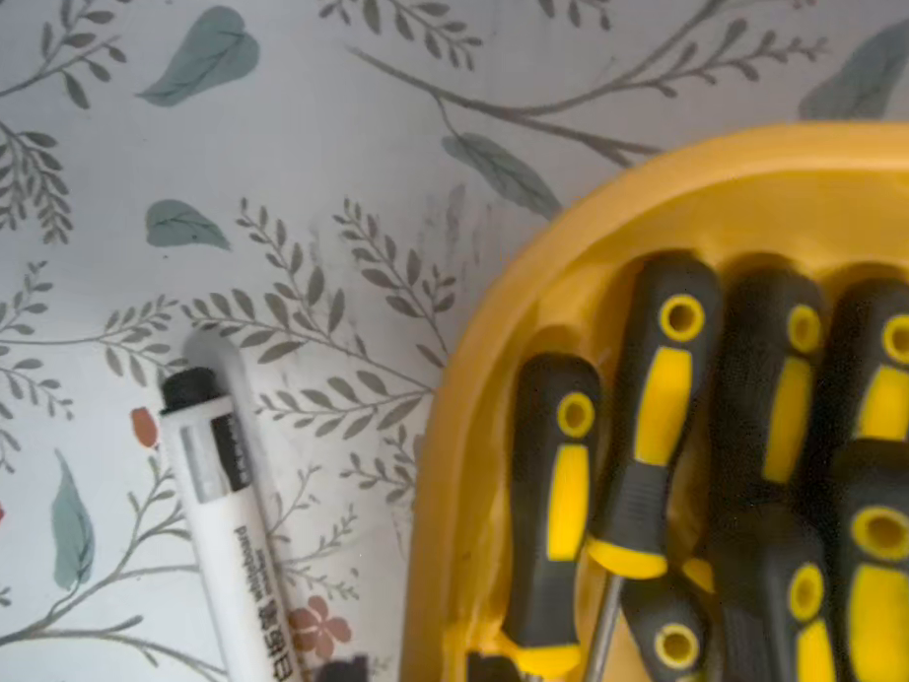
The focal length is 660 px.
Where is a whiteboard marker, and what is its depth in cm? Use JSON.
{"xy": [200, 425], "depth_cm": 14.9}
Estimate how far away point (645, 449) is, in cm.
12.4
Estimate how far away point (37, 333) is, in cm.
17.2
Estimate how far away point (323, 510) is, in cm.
16.0
